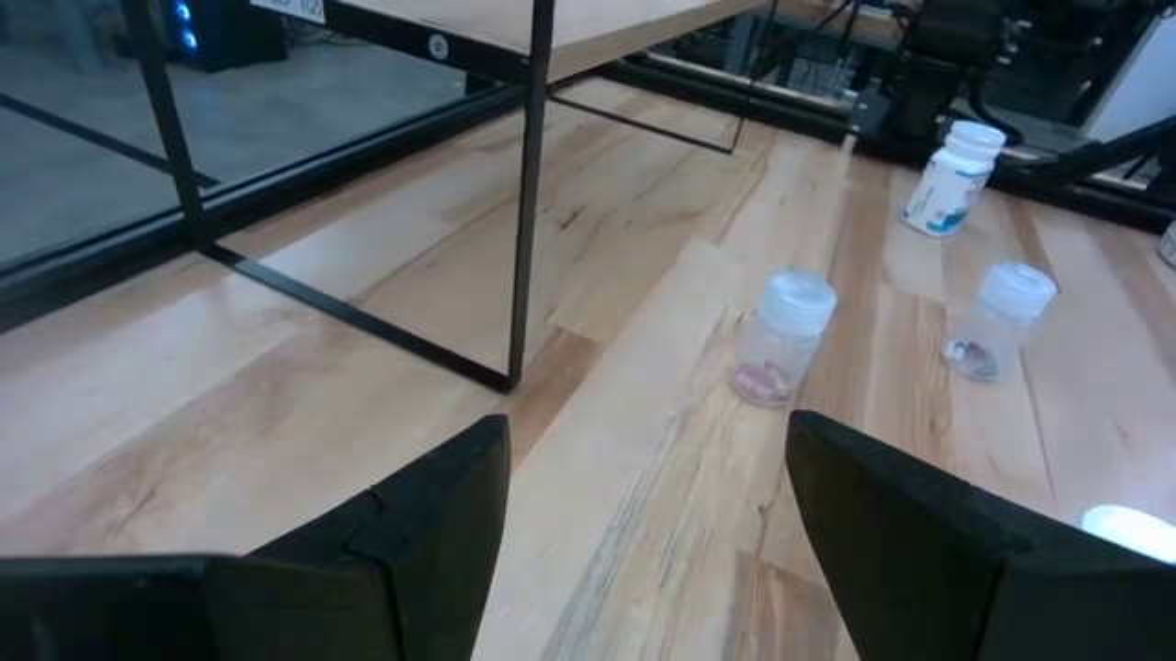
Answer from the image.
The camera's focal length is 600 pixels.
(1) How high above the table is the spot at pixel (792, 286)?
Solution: 0.060 m.
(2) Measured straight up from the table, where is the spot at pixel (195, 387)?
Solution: 0.000 m.
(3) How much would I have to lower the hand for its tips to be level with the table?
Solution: 0.114 m.
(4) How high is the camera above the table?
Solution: 0.194 m.
